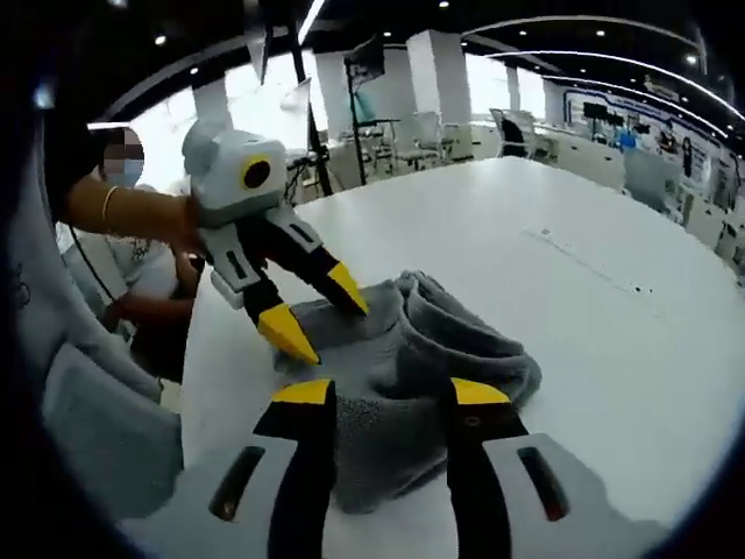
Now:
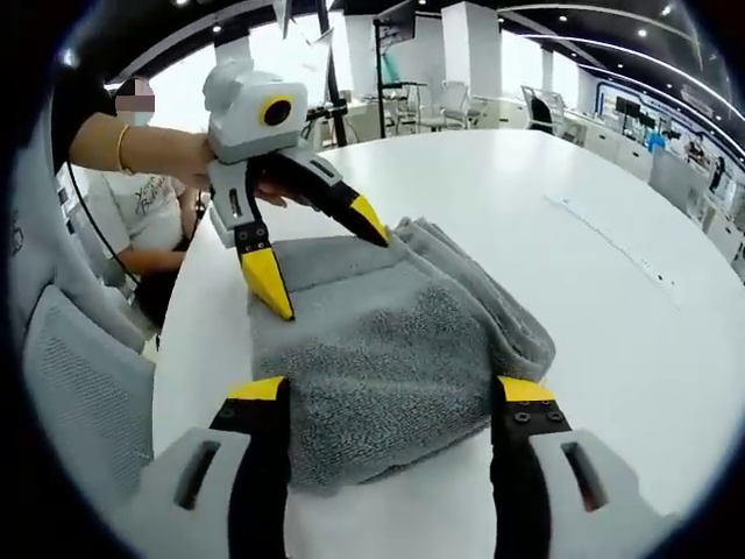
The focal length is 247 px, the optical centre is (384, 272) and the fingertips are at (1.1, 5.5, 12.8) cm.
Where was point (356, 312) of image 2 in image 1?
[369, 360]
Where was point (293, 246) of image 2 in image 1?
[301, 307]
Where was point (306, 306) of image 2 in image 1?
[328, 353]
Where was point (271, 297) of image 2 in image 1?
[294, 346]
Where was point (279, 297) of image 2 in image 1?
[302, 345]
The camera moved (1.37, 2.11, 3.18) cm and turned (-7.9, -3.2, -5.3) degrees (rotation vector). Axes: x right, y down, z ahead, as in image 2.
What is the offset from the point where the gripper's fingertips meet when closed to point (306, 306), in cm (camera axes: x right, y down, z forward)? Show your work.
In image 1: (328, 353)
Lens distortion: small
With the camera's turn undone = (328, 353) rotated by (7.9, 3.2, 5.3) degrees = (339, 311)
Parallax in x = 339 - 306 = 33 px
Pixels from centre = 339 - 384 = -45 px
Depth = (focal length · move right - pixels from centre · move ahead) / parallax = (247 · 1.37 - (-45) · 3.18) / 33 = (338.39 - (-143.1)) / 33 = 481.49 / 33 = 14.6 cm
Right of the camera ≈ -4.8 cm
Down from the camera ≈ 2.1 cm
Offset = (right, down, depth) - fingertips = (-4.8, 2.1, 14.6) - (1.1, 5.5, 12.8) = (-5.9, -3.4, 1.8) cm
Between the fingers? no
